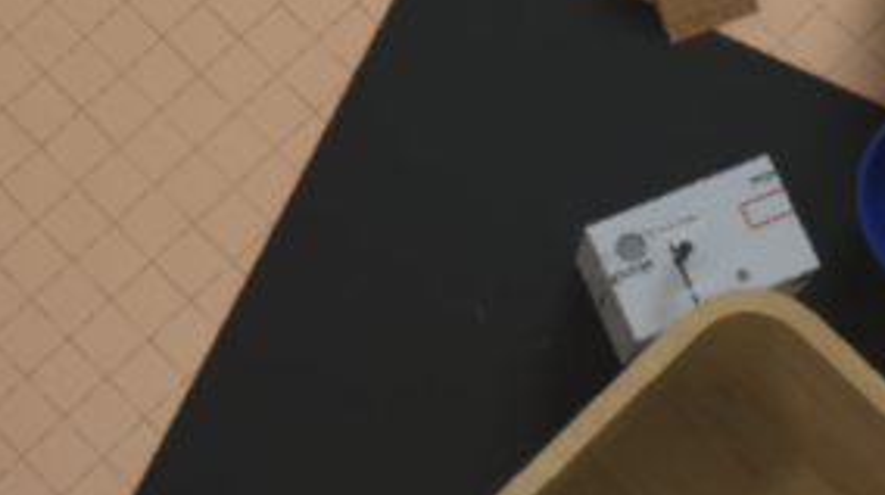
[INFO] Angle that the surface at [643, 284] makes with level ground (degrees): 0
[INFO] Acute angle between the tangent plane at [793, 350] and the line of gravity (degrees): 1
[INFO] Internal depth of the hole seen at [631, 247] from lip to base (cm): 0.6
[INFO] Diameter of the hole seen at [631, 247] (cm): 1.3
